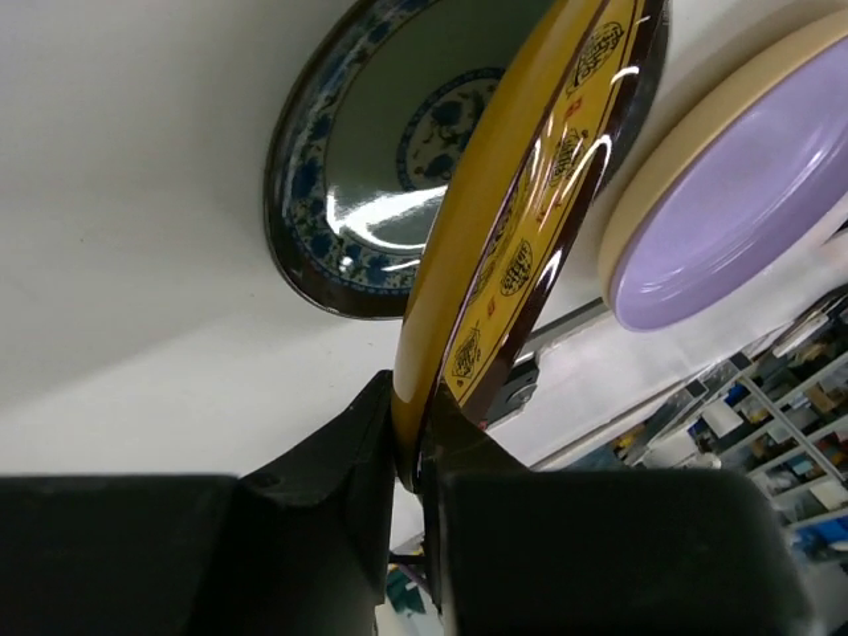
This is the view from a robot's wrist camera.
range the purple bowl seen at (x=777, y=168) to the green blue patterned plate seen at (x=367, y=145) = 28.5 centimetres
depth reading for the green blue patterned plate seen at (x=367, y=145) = 16.1 centimetres
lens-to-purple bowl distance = 31.8 centimetres
